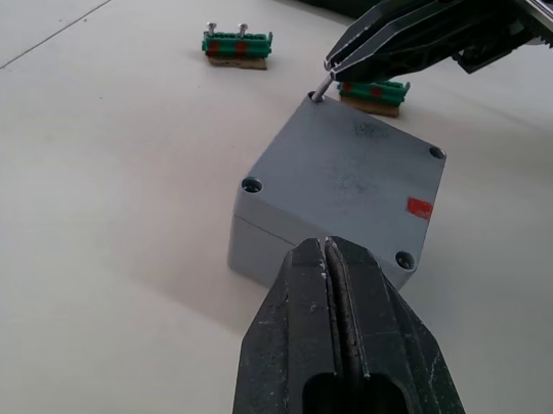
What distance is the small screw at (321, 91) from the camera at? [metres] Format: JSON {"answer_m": 0.190}
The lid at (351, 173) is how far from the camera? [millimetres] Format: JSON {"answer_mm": 168}
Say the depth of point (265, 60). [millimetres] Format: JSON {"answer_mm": 301}
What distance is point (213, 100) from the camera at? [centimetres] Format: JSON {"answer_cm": 26.4}
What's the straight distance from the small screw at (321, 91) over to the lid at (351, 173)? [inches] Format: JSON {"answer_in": 1.8}
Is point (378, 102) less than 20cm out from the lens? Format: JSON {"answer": false}
